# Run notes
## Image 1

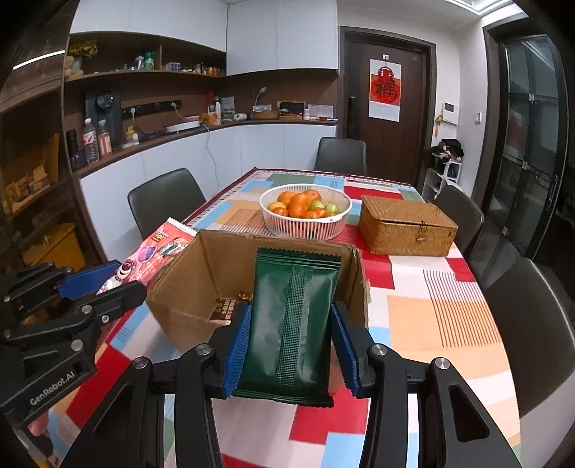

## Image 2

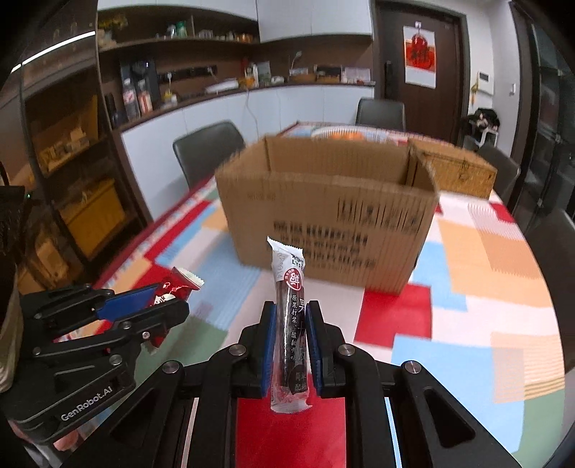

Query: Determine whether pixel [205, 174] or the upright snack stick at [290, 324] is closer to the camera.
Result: the upright snack stick at [290, 324]
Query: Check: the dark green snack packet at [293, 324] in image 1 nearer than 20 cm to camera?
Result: yep
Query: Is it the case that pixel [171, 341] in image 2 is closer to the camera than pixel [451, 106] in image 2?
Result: yep
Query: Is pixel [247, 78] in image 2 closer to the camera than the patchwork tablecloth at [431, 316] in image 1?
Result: nope
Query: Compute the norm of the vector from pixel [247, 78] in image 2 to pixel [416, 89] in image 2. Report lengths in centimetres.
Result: 164.7 cm
